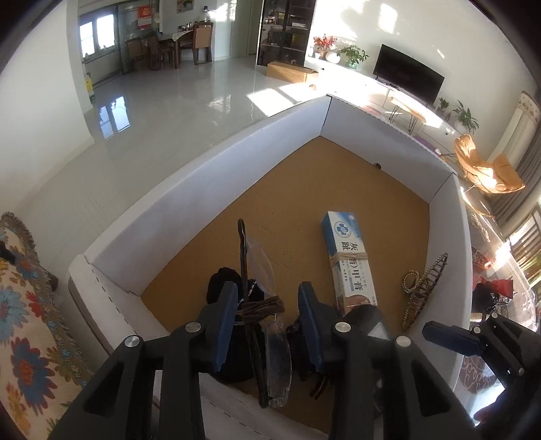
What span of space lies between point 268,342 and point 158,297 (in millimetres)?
151

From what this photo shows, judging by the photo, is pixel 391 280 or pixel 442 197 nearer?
pixel 391 280

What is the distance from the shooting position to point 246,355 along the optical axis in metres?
0.157

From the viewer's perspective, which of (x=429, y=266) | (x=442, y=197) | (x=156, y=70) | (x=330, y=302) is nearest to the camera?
(x=330, y=302)

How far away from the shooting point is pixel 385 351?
0.210ft

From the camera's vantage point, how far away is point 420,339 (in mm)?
173

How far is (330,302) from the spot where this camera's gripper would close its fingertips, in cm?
12.3

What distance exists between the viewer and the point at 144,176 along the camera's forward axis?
3.630 ft

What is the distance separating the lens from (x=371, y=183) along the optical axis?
34.2 cm

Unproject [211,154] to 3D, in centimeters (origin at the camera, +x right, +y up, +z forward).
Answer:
(-5.5, 8.2, 19.9)

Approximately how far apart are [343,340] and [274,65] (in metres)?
3.068

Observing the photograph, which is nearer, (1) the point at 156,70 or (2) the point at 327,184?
(2) the point at 327,184

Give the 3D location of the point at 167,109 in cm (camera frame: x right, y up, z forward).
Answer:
(-96.5, 125.0, 163.6)

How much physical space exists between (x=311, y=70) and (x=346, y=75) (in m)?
0.471

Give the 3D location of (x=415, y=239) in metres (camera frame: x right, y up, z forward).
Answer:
(0.255, -0.007, 0.287)

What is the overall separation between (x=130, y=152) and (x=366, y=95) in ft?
8.860

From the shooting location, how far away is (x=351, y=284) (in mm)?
211

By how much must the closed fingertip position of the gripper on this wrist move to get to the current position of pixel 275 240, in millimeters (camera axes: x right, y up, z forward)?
(14, 28, 125)

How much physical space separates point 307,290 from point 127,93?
340.7cm

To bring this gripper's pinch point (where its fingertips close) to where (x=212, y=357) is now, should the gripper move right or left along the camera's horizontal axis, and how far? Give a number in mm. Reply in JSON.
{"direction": "left", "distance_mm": 19}

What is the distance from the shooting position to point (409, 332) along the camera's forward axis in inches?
7.90

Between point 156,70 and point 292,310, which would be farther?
point 156,70

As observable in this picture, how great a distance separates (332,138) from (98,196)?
4.368 feet

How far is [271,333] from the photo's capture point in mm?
116

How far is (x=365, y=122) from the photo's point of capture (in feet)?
1.084

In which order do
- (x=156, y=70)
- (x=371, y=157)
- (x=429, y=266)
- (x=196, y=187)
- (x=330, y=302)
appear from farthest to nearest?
(x=156, y=70) > (x=371, y=157) > (x=429, y=266) > (x=330, y=302) > (x=196, y=187)

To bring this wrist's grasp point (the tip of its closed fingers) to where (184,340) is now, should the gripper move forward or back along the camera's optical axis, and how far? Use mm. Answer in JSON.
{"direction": "back", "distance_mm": 62}
